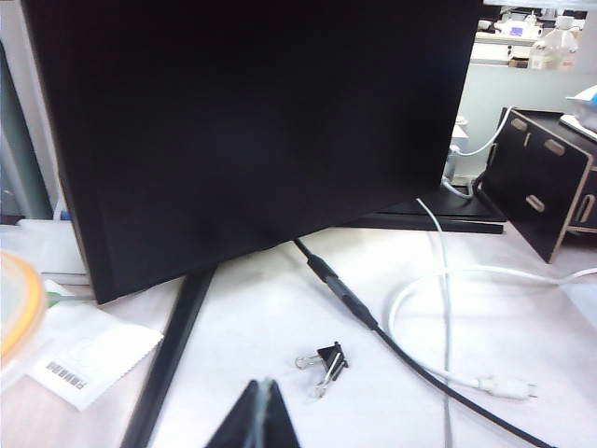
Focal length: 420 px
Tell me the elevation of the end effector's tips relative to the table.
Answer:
0.160m.
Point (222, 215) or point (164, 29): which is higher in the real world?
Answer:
Point (164, 29).
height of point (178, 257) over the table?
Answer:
0.061m.
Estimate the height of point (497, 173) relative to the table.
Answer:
0.039m.
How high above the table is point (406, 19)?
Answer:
0.224m.
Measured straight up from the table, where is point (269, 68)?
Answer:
0.192m.
